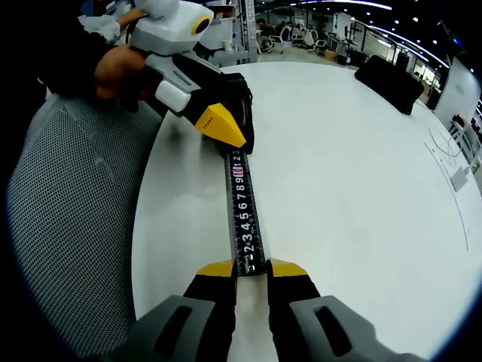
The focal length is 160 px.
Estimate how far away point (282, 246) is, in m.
0.130
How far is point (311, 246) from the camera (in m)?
0.127
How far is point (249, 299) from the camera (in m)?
0.107
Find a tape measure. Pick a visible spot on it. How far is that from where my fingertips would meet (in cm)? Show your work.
Where the fingertips would meet: at (252, 258), depth ≈ 12.5 cm
Tape measure: at (245, 233), depth ≈ 12.7 cm
Forward = object depth − fingertip depth = 12.7 − 12.5 = 0.2 cm
Right of the fingertips ≈ -0.6 cm
Down from the fingertips ≈ -2.3 cm
Total distance = √(forward² + right² + down²) = √(0.2² + (-0.6)² + (-2.3)²) = 2.4 cm
